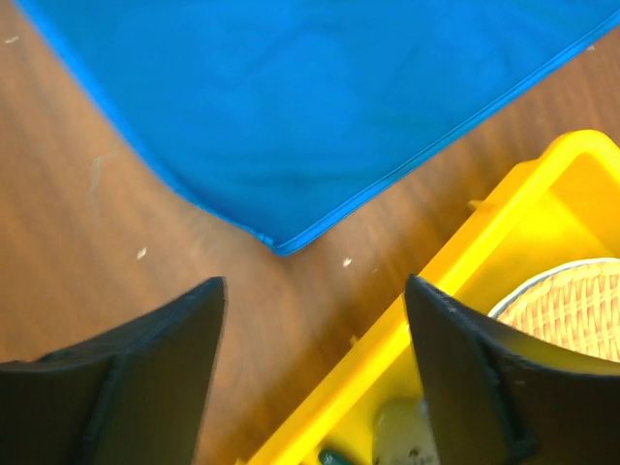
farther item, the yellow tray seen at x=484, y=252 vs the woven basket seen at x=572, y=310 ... The woven basket
